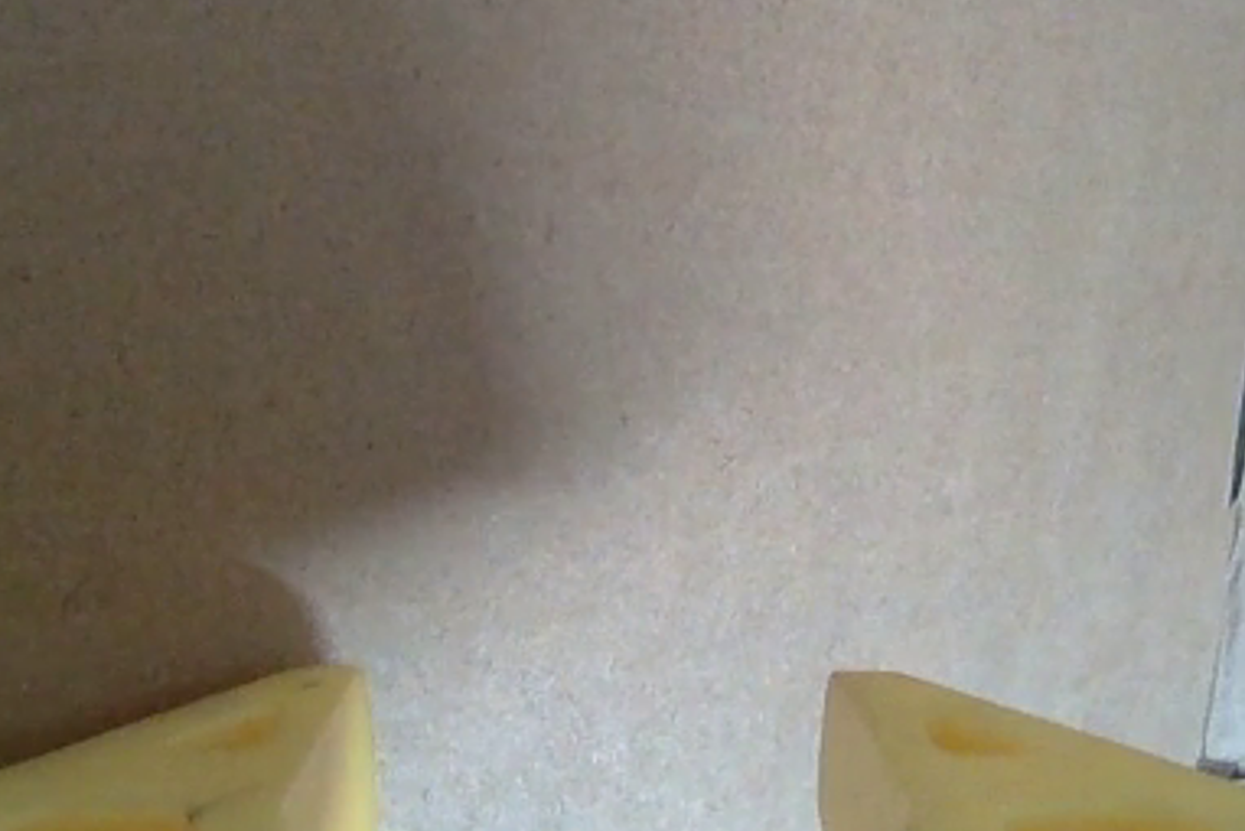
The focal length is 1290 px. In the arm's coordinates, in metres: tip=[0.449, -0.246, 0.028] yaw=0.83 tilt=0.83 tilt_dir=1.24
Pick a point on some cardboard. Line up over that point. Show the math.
Cardboard: at (483, 89)
Spot straight below the gripper: (445, 654)
Offset right in the picture ~ 0.004 m
Offset up in the picture ~ 0.046 m
Picture right, in the arm's axes = (cos(yaw), sin(yaw)) = (cos(0.83), sin(0.83)) = (0.675, 0.738)
Picture up, in the arm's axes = (-sin(yaw), cos(yaw)) = (-0.738, 0.675)
Move = offset right * picture right + offset up * picture up = 0.004 * (0.675, 0.738) + 0.046 * (-0.738, 0.675) = (-0.031, 0.034) m
Goal = tip + move = (0.449, -0.246) + (-0.031, 0.034) = (0.418, -0.212) m
Distance to move = sqrt((-0.031)**2 + 0.034**2) = 0.046 m
Already lined up (within 0.02 m)? 0.046 >= 0.02, so no
